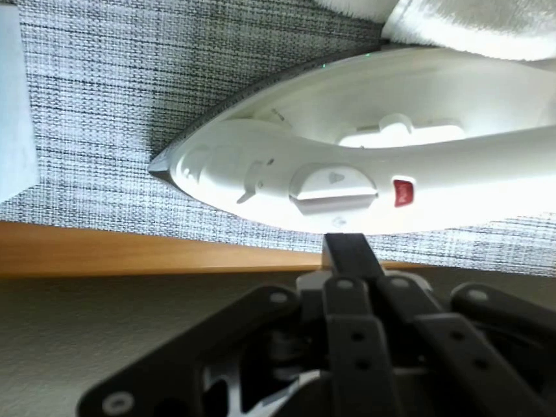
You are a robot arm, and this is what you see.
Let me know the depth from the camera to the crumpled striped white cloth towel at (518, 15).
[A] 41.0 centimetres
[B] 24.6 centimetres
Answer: [B] 24.6 centimetres
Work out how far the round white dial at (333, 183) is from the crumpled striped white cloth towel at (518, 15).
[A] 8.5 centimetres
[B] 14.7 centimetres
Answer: [B] 14.7 centimetres
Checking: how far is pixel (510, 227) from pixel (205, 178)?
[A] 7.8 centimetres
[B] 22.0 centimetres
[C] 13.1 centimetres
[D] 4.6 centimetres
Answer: [B] 22.0 centimetres
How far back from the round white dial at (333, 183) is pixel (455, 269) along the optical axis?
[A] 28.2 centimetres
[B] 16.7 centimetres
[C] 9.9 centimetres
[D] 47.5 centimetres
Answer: [B] 16.7 centimetres
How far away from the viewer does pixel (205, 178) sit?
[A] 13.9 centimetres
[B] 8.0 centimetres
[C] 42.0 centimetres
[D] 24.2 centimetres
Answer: [D] 24.2 centimetres
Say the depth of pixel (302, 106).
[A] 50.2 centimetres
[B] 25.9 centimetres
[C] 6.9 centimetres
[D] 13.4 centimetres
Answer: [B] 25.9 centimetres
